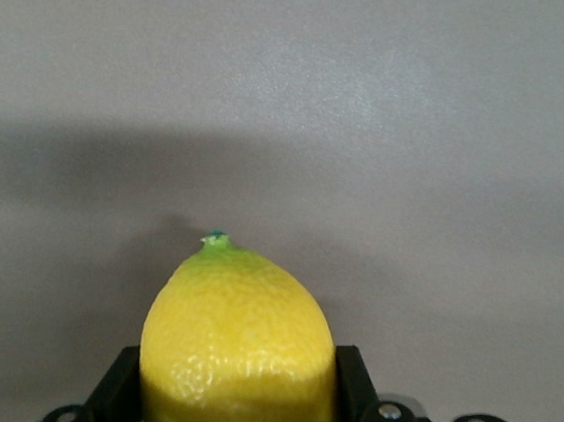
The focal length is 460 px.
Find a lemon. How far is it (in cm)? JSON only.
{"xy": [238, 353], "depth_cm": 12.1}
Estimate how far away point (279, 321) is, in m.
0.129
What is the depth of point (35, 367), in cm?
19.3
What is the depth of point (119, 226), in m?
0.187
